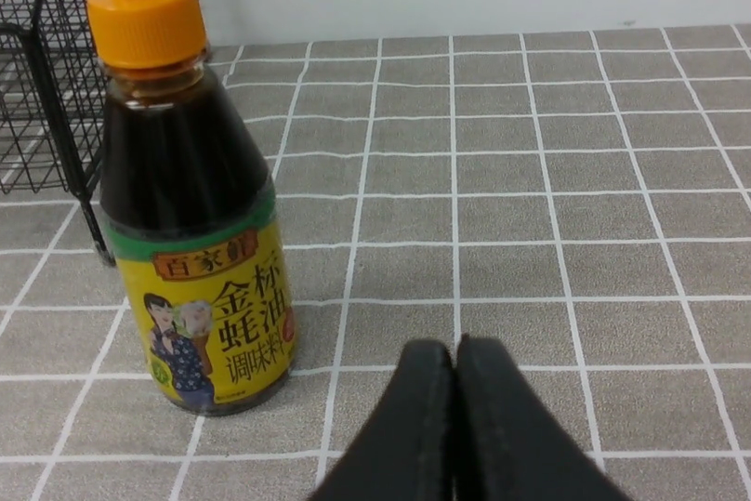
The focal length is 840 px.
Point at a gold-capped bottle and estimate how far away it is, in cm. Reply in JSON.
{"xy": [187, 178], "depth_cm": 26.6}
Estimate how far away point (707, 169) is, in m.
0.451
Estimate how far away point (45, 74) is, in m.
0.348
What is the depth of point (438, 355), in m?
0.109
